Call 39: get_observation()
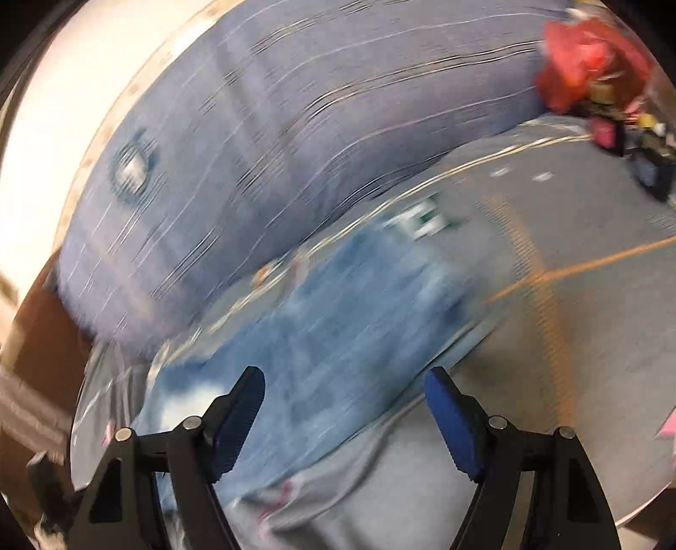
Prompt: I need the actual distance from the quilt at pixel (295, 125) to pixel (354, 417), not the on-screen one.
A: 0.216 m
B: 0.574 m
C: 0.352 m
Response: C

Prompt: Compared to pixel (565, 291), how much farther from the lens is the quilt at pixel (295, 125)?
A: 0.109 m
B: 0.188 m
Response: B

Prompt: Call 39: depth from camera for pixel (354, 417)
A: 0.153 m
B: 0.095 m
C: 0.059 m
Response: A

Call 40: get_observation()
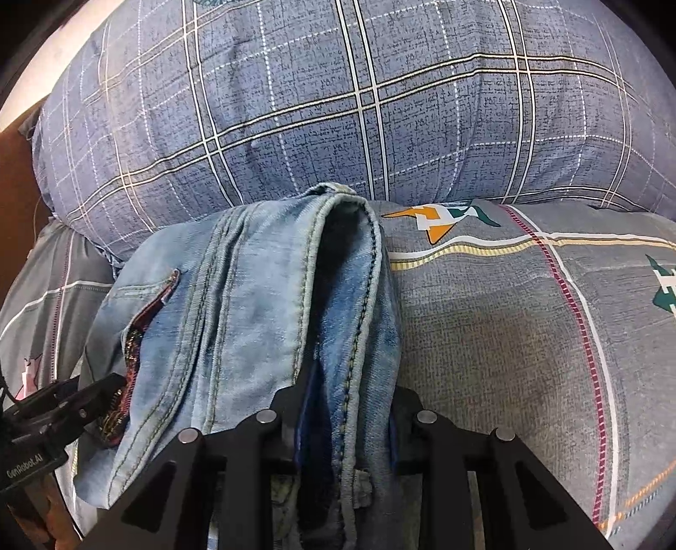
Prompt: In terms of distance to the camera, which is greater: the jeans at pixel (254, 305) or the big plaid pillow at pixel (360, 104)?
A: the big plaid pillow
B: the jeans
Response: A

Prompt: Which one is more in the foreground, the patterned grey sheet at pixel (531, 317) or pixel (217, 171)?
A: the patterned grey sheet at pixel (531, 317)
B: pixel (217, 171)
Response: A

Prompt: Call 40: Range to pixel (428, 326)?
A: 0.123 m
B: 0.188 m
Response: A

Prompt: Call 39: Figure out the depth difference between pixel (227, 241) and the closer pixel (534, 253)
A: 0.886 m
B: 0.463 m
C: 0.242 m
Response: C

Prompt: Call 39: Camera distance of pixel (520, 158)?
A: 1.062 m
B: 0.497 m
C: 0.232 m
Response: C

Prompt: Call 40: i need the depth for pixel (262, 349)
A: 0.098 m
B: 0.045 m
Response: A

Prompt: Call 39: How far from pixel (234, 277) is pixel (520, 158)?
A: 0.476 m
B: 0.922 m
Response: A

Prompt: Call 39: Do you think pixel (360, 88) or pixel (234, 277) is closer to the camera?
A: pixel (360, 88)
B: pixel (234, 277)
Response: A

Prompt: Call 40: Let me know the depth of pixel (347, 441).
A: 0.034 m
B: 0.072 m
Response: B

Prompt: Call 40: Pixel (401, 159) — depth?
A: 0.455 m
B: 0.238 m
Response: B

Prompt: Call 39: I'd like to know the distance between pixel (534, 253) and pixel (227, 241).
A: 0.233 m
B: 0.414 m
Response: B

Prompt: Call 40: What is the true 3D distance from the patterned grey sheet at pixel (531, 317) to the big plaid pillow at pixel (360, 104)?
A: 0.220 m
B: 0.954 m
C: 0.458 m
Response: A

